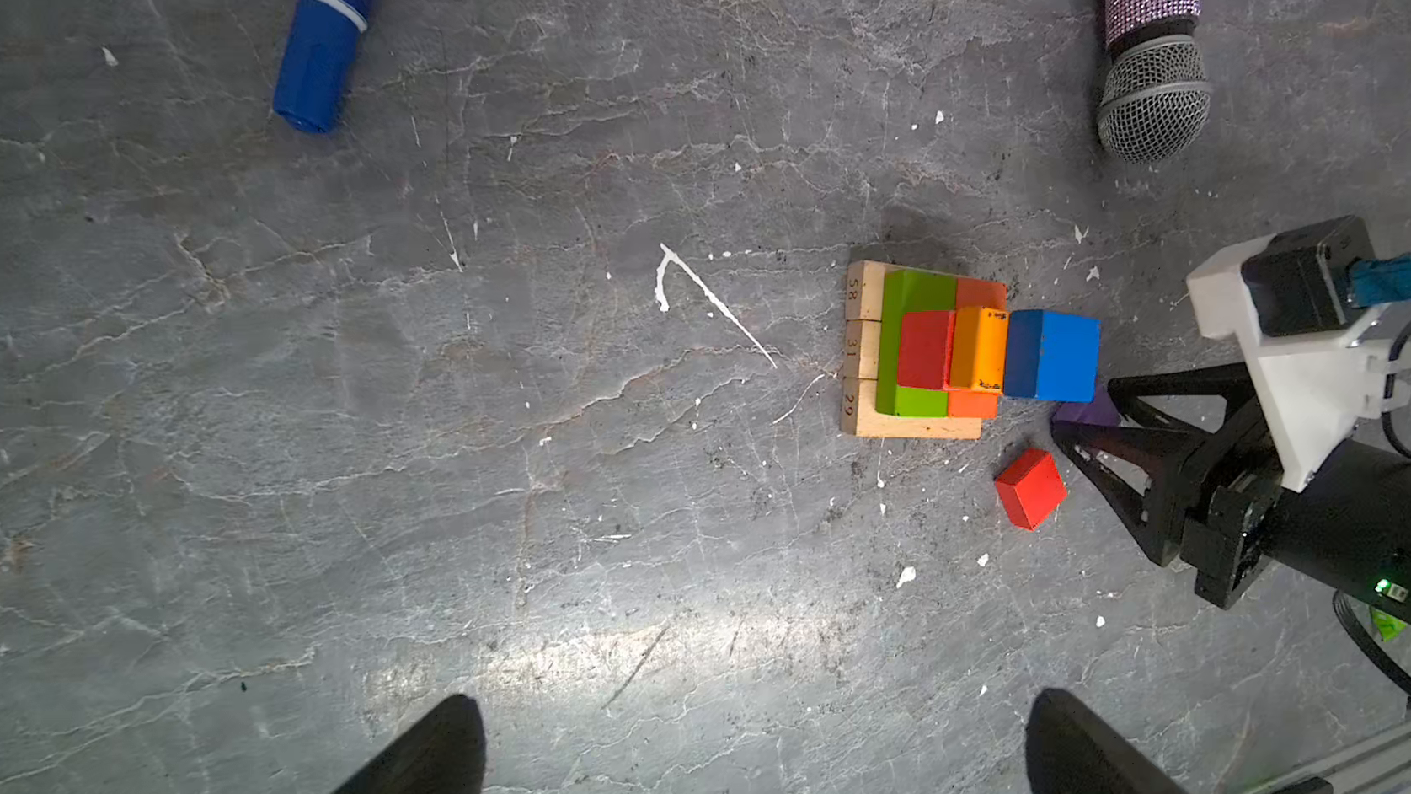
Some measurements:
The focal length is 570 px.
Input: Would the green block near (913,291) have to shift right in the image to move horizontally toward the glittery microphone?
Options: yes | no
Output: yes
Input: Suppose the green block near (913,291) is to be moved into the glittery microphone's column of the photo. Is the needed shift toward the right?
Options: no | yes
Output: yes
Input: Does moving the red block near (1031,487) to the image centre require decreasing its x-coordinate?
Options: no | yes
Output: yes
